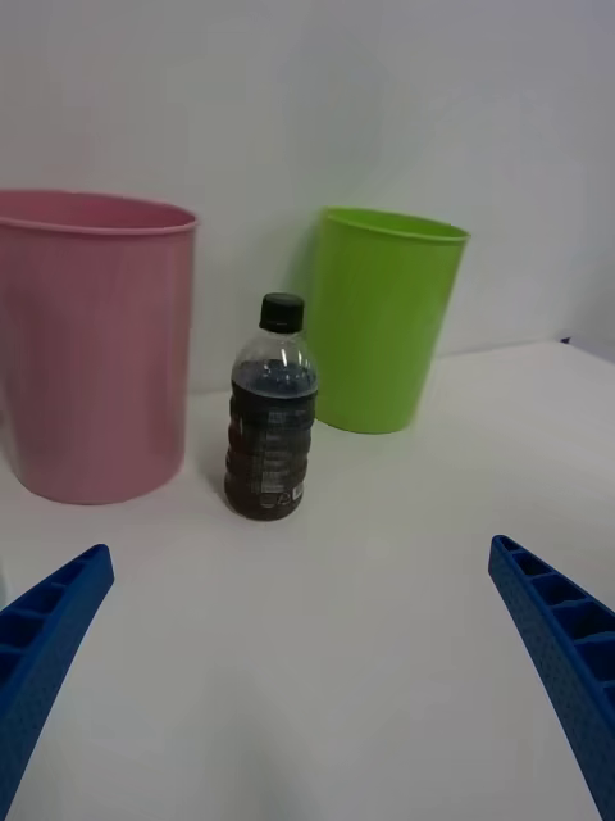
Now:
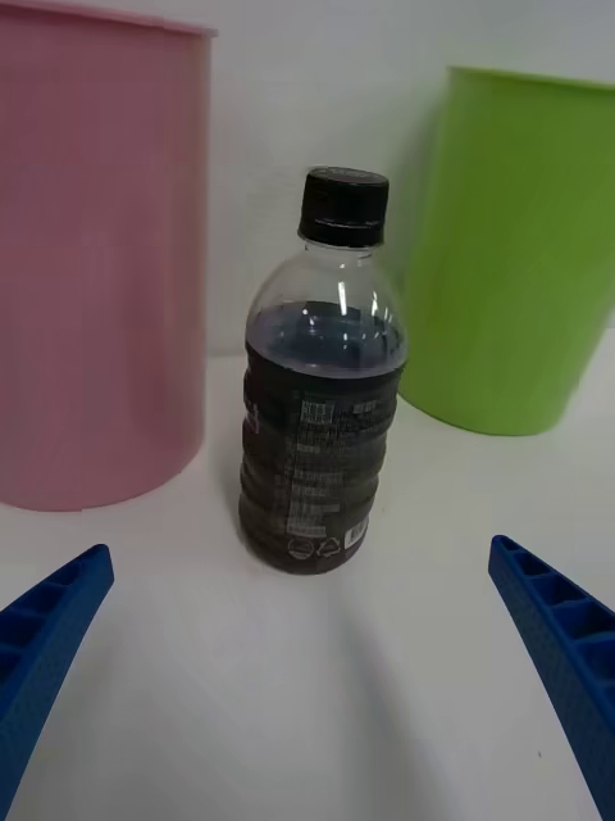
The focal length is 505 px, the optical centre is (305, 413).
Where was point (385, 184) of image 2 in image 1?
[302, 302]
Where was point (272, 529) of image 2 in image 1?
[250, 491]
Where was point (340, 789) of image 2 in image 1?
[310, 604]
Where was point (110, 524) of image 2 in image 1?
[142, 506]
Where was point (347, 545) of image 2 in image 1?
[294, 498]
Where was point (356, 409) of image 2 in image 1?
[296, 414]
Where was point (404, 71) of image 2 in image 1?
[294, 207]
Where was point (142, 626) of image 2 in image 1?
[183, 554]
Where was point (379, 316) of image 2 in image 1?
[303, 365]
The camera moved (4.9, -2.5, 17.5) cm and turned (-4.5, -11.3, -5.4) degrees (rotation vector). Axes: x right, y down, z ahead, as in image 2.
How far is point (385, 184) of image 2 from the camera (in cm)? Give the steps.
In image 1: (302, 302)
Lens distortion: small
With the camera's turn undone = (302, 302) rotated by (4.5, 11.3, 5.4) degrees = (417, 262)
Parallax in y = 262 - 184 = 78 px
Pixels from centre = 262 - 413 = -151 px
Depth = (focal length * move down - pixels from centre * move ahead) / parallax = (505 * (-2.5) - (-151) * 17.5) / 78 = (-1262.5 - (-2642.5)) / 78 = 1380 / 78 = 17.7 cm
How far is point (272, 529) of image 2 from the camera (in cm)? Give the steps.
In image 1: (250, 491)
Lens distortion: small
With the camera's turn undone = (250, 491) rotated by (4.5, 11.3, 5.4) degrees = (345, 450)
Parallax in y = 450 - 529 = -79 px
Pixels from centre = 450 - 413 = 37 px
Depth = (focal length * move down - pixels from centre * move ahead) / parallax = (505 * (-2.5) - 37 * 17.5) / (-79) = (-1262.5 - 647.5) / (-79) = -1910 / (-79) = 24.2 cm
